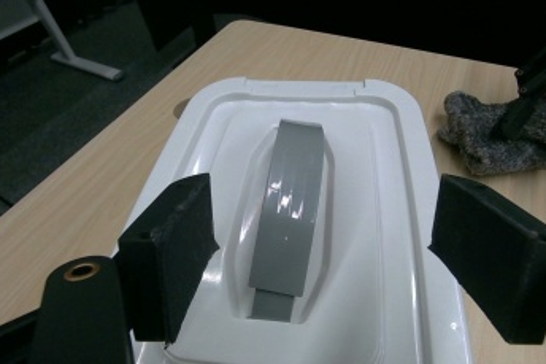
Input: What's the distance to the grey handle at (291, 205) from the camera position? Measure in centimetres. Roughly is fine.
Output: 15 cm
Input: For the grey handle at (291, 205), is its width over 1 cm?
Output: Yes
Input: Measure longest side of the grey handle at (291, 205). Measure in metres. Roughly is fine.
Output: 0.10 m
